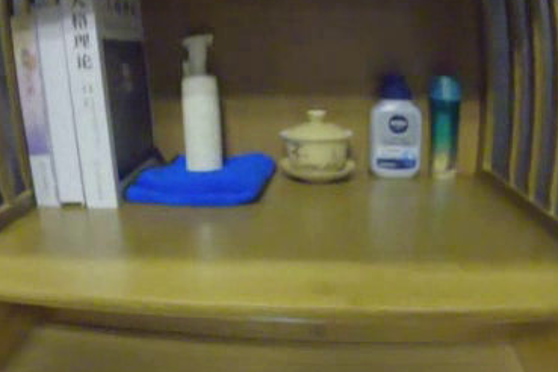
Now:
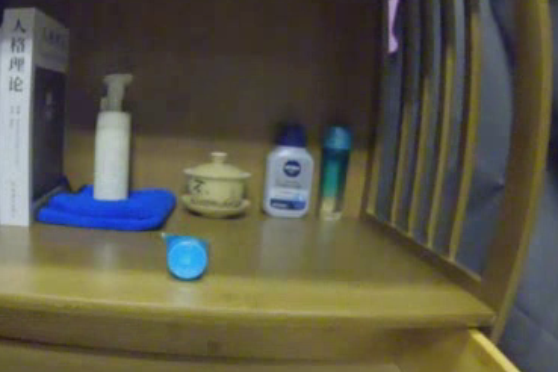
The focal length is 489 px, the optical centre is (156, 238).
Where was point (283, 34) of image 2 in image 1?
out of view
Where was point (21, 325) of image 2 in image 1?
[124, 309]
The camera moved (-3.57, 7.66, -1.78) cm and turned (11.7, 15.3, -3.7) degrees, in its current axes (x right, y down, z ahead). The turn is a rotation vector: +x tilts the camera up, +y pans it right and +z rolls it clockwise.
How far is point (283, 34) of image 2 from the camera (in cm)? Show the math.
Match in image 1: out of view, so can't triangulate
Depth ≈ 57.8 cm
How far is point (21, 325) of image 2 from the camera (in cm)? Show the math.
Match in image 1: (124, 309)
Lens distortion: too large to triangulate
Depth ≈ 46.8 cm
